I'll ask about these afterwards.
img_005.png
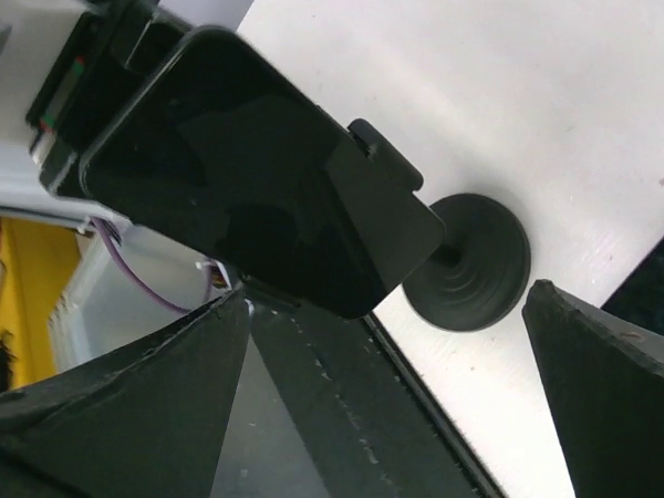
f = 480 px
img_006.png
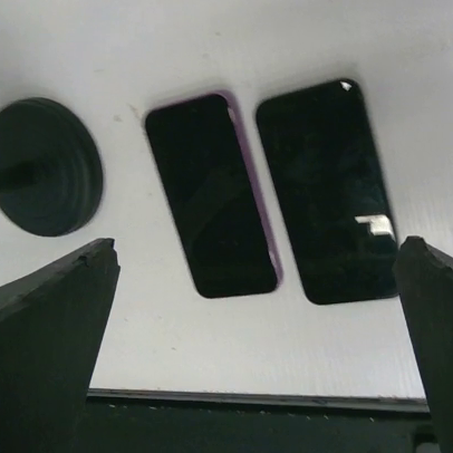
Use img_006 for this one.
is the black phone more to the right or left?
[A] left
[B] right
[B] right
